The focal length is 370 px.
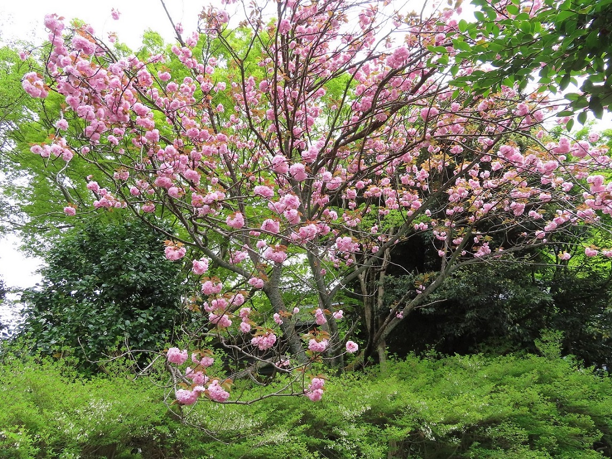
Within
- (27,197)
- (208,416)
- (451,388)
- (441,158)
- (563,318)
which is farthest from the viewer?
(27,197)

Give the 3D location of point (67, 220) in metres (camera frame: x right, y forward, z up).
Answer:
(-4.36, 6.75, 0.17)

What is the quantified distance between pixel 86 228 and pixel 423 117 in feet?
15.0

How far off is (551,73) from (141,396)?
3670 millimetres

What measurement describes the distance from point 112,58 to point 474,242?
5607mm

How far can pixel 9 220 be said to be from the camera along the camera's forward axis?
11.4 m

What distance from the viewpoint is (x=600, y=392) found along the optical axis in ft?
16.6

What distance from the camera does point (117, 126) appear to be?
3.30m

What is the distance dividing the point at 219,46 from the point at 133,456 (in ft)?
18.8

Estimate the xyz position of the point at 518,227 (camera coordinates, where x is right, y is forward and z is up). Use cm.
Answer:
(374, 658, 4)

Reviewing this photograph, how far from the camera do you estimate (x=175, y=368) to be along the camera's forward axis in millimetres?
3197

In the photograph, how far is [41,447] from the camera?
2543 mm

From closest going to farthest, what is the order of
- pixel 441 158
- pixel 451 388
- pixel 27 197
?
pixel 451 388 → pixel 441 158 → pixel 27 197

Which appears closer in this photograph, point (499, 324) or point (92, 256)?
point (92, 256)

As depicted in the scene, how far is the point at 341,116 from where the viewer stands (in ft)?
20.8

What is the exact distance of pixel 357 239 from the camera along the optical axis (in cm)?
487

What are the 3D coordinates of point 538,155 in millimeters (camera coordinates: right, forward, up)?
(2646, 4264, 847)

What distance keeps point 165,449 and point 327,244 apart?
3106mm

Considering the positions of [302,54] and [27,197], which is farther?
[27,197]

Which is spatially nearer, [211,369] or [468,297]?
[211,369]

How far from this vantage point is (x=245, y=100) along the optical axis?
12.7 feet

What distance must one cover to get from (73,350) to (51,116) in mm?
4783

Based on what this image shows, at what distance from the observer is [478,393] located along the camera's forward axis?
4.33 meters
